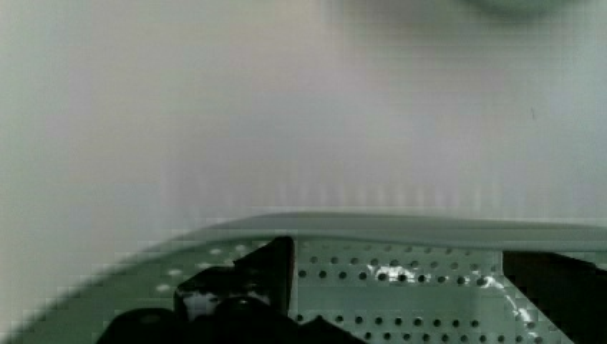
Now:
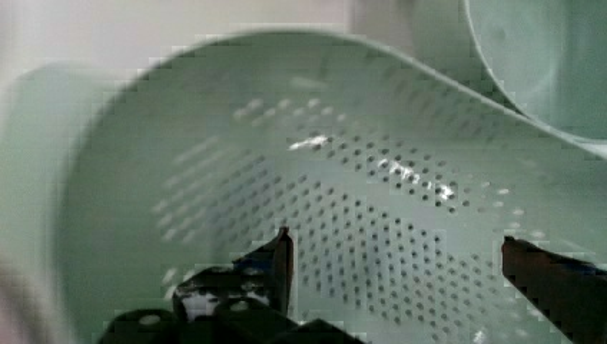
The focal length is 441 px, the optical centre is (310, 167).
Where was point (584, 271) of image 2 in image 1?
on the gripper
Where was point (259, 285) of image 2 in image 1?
on the gripper
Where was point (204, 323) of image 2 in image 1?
on the gripper
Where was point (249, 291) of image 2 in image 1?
on the gripper
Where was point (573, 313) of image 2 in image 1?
on the gripper
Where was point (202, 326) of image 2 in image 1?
on the gripper
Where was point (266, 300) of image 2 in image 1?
on the gripper
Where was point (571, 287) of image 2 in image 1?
on the gripper
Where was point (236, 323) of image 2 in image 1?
on the gripper
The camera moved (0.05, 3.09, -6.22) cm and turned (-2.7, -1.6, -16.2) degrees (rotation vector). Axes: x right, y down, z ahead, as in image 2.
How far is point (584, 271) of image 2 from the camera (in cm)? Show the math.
Same point in image 1: it moves with the camera, so can't triangulate
Depth by eye ≈ 12.7 cm
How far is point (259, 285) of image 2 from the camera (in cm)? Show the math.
Same point in image 1: it moves with the camera, so can't triangulate
Depth by eye ≈ 11.0 cm
